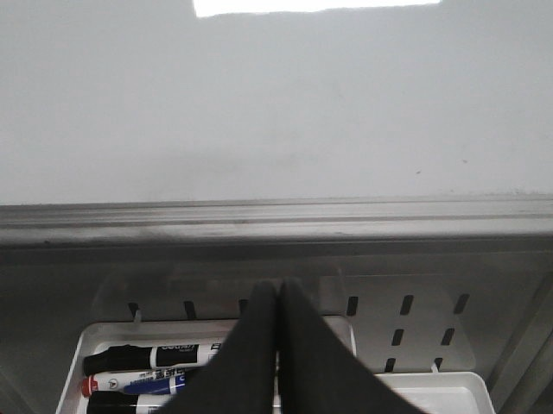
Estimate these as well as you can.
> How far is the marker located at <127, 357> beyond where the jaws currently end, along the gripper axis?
Estimated 5.8 in.
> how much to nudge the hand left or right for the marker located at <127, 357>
4.2 in left, roughly.
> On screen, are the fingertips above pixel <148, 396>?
Yes.
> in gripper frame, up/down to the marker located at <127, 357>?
Go 5.6 in down.
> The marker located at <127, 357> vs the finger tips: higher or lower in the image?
The marker located at <127, 357> is lower in the image.
